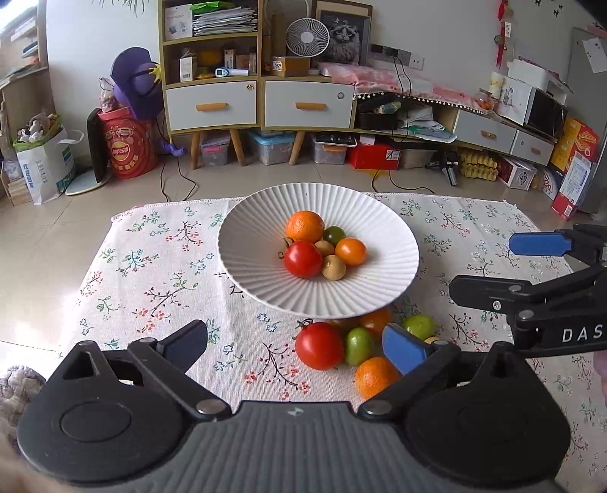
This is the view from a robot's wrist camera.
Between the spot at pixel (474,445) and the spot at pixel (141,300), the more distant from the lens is the spot at pixel (141,300).
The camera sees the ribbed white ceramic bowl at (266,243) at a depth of 12 in.
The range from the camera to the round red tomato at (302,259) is 10 in.
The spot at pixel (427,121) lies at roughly 43 in from the camera.
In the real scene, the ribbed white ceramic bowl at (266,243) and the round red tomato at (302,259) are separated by 2 in, point to point.
